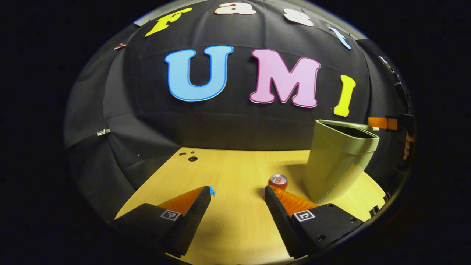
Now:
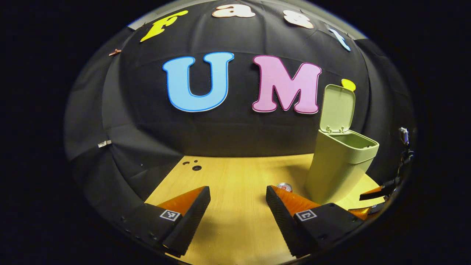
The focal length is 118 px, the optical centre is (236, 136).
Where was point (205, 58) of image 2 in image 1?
[205, 51]
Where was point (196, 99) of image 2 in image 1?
[195, 88]
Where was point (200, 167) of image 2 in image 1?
[196, 158]
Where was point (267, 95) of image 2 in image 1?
[265, 87]
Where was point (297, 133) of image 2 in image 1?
[295, 126]
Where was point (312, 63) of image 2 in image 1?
[311, 58]
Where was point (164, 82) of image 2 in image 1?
[165, 73]
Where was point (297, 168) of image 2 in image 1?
[294, 163]
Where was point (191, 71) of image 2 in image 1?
[192, 63]
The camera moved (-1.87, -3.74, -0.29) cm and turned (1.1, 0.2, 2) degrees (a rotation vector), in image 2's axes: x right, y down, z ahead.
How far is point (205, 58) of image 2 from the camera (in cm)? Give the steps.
Match in image 1: (205, 51)
Lens distortion: too large to triangulate
Depth by eye ≈ 39.8 cm
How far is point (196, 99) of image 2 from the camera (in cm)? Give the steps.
Match in image 1: (195, 88)
Lens distortion: too large to triangulate
Depth by eye ≈ 48.6 cm
